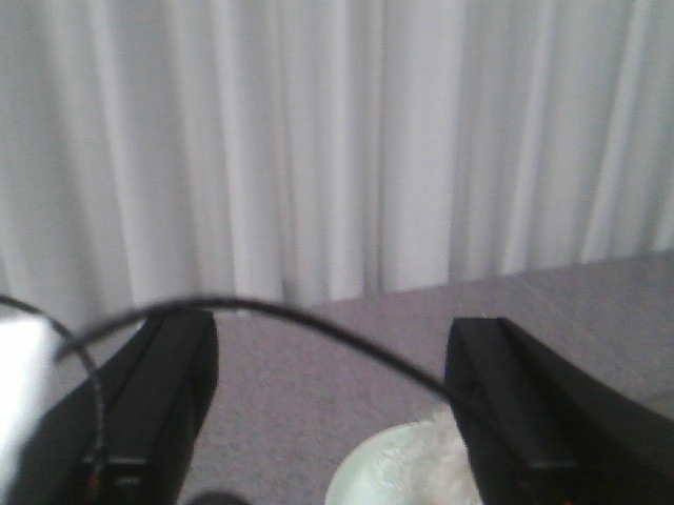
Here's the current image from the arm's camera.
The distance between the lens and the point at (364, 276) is 74.3 cm.
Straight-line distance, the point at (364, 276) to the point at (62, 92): 44.0 cm.
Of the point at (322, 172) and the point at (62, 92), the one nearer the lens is the point at (62, 92).
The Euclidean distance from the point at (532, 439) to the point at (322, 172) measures 60.1 cm.
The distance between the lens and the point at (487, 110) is 69.0 cm.
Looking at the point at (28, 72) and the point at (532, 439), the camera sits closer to the point at (532, 439).
